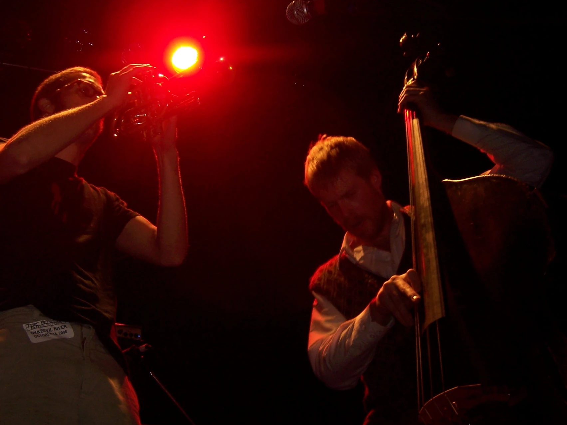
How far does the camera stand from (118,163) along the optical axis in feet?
15.1

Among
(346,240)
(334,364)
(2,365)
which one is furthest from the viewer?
(346,240)

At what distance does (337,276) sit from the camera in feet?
8.27

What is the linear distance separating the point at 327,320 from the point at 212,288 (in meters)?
2.55

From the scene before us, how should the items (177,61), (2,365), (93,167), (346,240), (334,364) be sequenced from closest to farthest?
(2,365) < (334,364) < (346,240) < (177,61) < (93,167)

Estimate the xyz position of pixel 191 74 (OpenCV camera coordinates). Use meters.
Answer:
(-0.52, -0.78, 2.75)

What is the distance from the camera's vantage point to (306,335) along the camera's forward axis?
4716 mm

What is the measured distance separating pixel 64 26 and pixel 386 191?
2.87 m

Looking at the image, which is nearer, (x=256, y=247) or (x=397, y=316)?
(x=397, y=316)

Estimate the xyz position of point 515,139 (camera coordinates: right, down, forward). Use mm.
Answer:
(1092, -347, 2367)

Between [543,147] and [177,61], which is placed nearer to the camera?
[543,147]

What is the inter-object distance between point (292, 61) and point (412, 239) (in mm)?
2780

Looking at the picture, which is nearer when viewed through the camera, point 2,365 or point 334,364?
point 2,365

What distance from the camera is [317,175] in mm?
2602

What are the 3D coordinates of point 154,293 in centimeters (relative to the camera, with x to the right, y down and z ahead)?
(-123, 77, 467)

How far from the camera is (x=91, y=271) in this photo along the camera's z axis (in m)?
2.02

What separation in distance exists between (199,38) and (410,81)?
1.69 metres

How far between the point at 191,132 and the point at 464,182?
339cm

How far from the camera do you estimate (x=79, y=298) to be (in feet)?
6.03

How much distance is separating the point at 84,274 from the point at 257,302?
300 centimetres

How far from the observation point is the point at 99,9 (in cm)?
356

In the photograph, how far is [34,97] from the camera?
2.49 m

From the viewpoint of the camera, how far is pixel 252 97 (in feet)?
14.5
